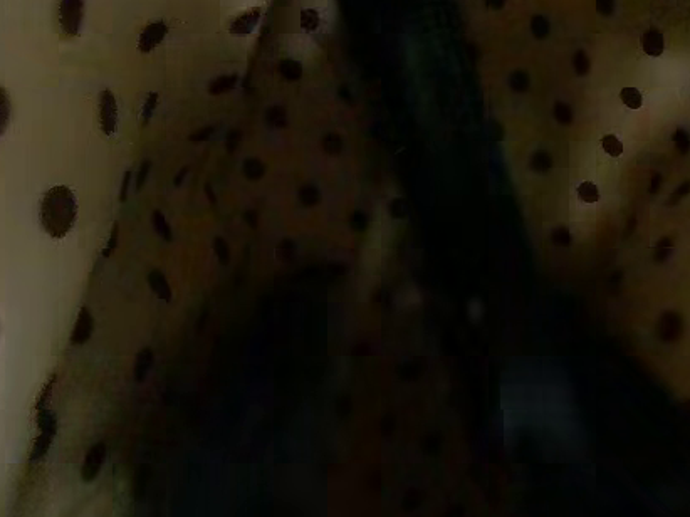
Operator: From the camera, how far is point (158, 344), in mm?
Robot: 86 mm
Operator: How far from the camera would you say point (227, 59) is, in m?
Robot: 0.086 m
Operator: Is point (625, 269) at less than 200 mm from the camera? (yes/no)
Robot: Yes
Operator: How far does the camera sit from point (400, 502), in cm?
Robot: 11.1 cm
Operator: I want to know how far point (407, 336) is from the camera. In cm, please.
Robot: 10.9 cm
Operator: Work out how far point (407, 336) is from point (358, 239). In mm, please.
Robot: 18 mm
